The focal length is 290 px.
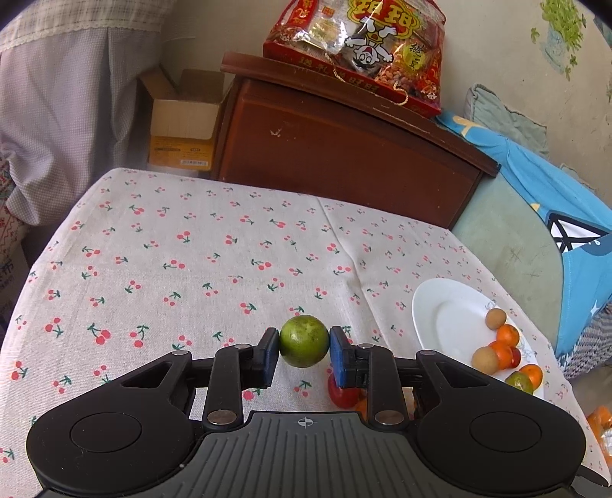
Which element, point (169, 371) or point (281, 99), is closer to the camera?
point (169, 371)

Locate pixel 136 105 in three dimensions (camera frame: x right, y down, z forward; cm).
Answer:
(-29.8, -27.8, 37.6)

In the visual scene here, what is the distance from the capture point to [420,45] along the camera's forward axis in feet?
1.400

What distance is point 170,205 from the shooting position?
10.83 inches

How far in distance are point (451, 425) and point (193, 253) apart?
23.0 centimetres

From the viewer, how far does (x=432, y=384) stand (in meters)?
0.069

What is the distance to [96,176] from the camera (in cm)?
35.2

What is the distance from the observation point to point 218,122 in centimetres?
43.8

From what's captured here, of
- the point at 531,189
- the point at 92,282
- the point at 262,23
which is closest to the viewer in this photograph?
the point at 92,282

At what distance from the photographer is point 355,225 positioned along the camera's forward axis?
37.1cm

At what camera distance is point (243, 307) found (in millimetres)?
211

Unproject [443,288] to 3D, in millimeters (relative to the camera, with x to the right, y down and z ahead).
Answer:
(160, 27, 308)

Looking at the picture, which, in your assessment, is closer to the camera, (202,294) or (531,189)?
(202,294)

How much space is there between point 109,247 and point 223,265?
10.5cm

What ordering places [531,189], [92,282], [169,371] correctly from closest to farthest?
[169,371]
[92,282]
[531,189]

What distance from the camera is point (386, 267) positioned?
31.6 centimetres

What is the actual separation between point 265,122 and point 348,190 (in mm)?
161

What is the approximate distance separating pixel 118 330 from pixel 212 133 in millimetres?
398

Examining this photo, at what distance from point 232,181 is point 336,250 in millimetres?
189

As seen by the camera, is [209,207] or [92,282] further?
[209,207]

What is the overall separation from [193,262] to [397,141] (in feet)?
1.084

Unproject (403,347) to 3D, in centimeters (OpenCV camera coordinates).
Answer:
(8.3, 7.1, 23.1)

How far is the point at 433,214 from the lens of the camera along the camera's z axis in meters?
0.483
